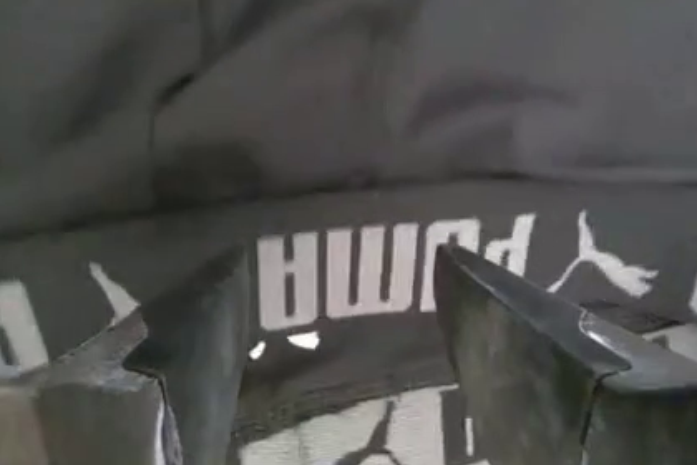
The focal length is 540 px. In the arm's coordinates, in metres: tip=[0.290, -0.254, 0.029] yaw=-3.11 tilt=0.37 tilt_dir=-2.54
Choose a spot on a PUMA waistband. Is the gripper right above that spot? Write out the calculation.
PUMA waistband: at (387, 273)
Going straight down, the gripper lands at: (295, 236)
Offset right in the image ≈ 0.026 m
Offset up in the image ≈ -0.011 m
Image right, in the arm's axes = (cos(yaw), sin(yaw)) = (cos(-3.11), sin(-3.11)) = (-1.000, -0.032)
Image up, in the arm's axes = (-sin(yaw), cos(yaw)) = (0.032, -1.000)
Move = offset right × image right + offset up × image up = 0.026 × (-1.000, -0.032) + (-0.011) × (0.032, -1.000) = (-0.026, 0.010) m
New position = tip + move = (0.290, -0.254) + (-0.026, 0.010) = (0.264, -0.244) m
Distance to move = √((-0.026)² + 0.010²) = 0.028 m
Lined up (within 0.02 m)? 0.028 ≥ 0.02, so no
